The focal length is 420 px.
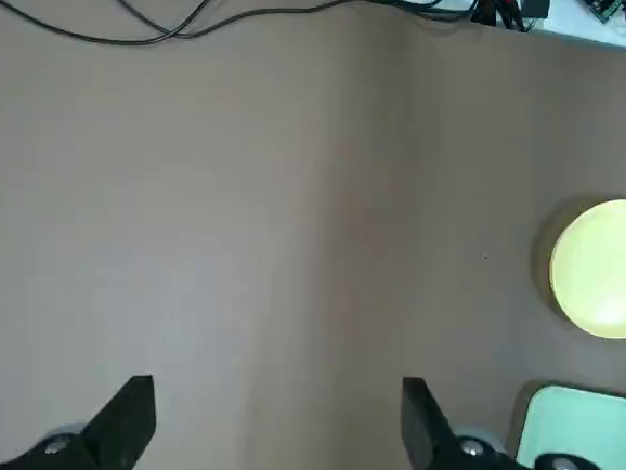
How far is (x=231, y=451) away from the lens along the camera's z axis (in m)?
0.55

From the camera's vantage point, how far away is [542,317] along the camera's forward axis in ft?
1.89

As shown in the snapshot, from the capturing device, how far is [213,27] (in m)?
0.54

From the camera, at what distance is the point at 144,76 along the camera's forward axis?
53.3cm

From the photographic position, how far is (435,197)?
56.3 cm

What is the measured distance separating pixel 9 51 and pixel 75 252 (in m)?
0.27

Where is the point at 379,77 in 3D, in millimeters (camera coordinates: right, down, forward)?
(86, -205, 553)

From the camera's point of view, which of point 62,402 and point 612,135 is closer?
point 62,402

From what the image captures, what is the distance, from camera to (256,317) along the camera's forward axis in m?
0.55

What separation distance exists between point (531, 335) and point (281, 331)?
0.34 meters

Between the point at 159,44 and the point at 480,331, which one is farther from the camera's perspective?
the point at 480,331

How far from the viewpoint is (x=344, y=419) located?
22.17 inches

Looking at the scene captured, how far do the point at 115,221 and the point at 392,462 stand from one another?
19.47 inches

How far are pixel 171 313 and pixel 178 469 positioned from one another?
214 mm

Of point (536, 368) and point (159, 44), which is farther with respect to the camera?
point (536, 368)

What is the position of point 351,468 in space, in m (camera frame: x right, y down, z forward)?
(0.053, 0.321, 0.566)

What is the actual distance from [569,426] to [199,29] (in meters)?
0.73

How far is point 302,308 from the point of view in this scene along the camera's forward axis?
0.56m

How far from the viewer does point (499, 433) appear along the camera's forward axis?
57.8cm

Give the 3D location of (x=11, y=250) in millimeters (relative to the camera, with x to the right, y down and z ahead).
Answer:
(-389, 20, 528)

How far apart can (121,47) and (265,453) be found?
56.4cm
